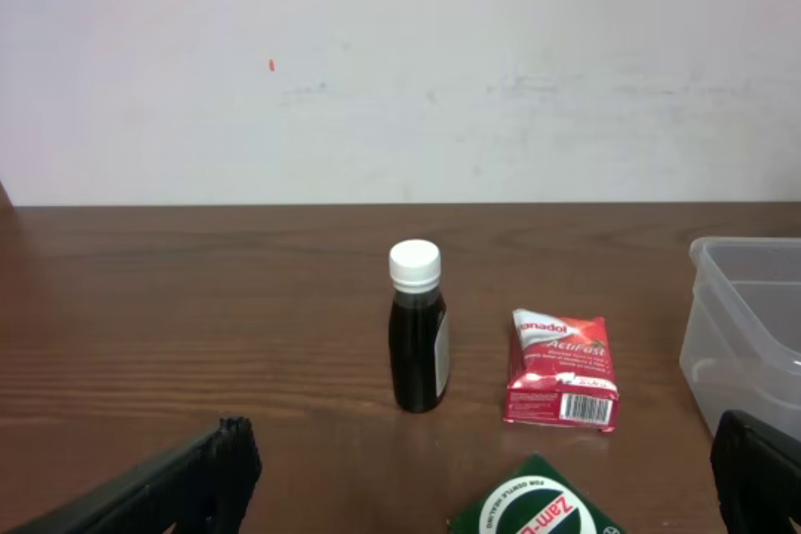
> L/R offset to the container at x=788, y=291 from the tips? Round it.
right 20 cm
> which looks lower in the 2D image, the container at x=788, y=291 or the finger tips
the finger tips
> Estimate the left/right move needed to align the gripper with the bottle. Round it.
left 3 cm
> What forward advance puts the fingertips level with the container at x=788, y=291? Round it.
approx. 20 cm
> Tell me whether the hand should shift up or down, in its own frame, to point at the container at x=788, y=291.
down
